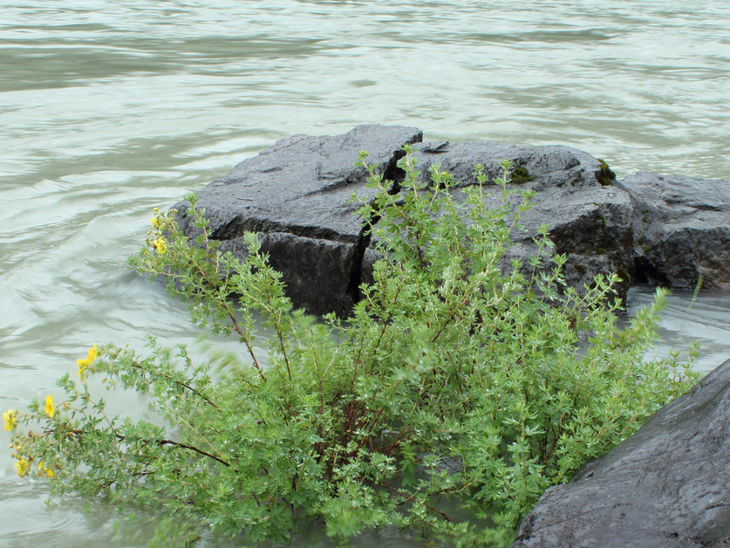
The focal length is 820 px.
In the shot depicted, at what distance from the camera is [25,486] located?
10.5ft

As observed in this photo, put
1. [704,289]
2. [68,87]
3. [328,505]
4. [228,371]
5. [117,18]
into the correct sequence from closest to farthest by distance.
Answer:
[328,505]
[228,371]
[704,289]
[68,87]
[117,18]

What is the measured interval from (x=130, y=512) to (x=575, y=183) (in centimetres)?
358

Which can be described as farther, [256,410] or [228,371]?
[228,371]

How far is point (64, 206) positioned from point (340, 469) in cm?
491

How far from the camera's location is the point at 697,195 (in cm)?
610

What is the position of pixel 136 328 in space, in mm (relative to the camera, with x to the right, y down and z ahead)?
(-1320, 315, 4784)

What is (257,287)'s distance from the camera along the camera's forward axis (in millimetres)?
2882

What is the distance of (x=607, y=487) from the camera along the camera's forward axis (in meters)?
2.32

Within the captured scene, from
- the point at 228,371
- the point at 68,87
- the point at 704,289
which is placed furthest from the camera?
the point at 68,87

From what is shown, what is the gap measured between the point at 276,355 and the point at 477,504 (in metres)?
0.95

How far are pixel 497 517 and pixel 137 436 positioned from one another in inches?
47.7

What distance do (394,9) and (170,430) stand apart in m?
21.2

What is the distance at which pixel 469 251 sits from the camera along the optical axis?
368 cm

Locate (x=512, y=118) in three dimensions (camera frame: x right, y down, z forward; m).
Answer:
(1.89, -2.00, 10.52)

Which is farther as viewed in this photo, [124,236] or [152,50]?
[152,50]

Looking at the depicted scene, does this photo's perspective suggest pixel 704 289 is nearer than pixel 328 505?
No

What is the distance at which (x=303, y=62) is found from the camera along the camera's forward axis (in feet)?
46.8

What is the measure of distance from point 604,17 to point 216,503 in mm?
22058

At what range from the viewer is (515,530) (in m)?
2.67

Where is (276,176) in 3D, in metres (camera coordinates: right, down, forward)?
(-0.63, -0.69, 5.83)

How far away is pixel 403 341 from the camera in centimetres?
311

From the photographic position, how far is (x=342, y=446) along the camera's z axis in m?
2.93
